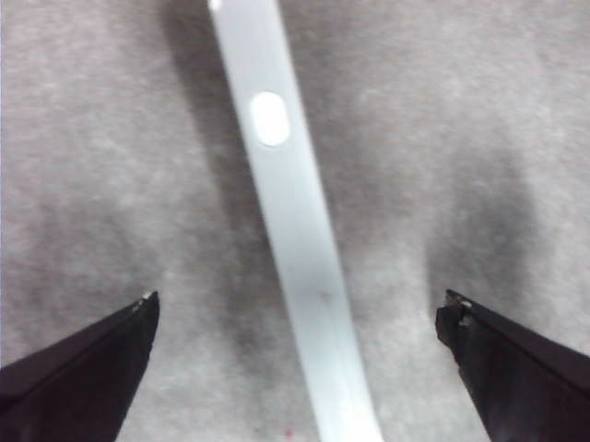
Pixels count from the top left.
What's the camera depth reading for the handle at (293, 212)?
approximately 5.0 inches

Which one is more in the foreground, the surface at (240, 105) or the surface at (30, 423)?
the surface at (30, 423)

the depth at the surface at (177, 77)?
approximately 5.6 inches

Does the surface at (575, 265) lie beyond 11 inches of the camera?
no

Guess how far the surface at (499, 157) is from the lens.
approximately 5.7 inches

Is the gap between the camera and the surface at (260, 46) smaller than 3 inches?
no

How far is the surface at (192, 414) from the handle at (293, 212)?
approximately 2.9 inches

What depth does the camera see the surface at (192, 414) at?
approximately 5.4 inches

